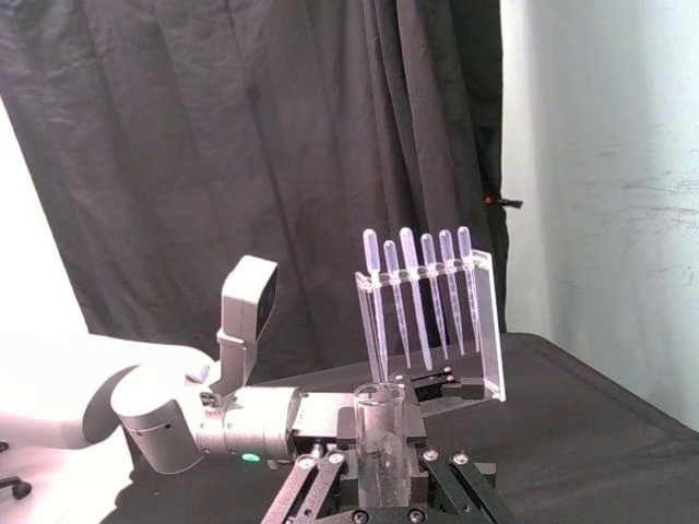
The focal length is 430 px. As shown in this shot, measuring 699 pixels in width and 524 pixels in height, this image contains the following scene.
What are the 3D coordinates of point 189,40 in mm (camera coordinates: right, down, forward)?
(-424, -589, 1100)

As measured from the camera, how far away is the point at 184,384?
35.3 cm

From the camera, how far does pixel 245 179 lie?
1.169m

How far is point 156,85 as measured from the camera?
3.705 ft

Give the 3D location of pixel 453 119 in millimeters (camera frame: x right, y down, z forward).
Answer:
(196, -294, 843)

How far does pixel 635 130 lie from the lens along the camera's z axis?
784mm

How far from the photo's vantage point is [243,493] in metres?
0.461

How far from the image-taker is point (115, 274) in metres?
1.252

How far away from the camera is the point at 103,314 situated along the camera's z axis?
128.2 centimetres

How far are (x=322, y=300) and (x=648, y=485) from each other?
927 mm

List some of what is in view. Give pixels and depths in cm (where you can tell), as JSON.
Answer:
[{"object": "black curtain", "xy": [217, 164], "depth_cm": 116.4}, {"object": "clear acrylic stand", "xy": [485, 328]}]

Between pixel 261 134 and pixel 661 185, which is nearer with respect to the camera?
pixel 661 185

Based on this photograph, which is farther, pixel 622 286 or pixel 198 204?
pixel 198 204

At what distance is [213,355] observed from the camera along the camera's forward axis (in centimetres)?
128.5

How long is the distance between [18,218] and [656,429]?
1.550 m

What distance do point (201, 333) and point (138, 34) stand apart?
826mm

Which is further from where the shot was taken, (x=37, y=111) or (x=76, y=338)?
(x=37, y=111)

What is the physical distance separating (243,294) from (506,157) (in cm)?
123.0
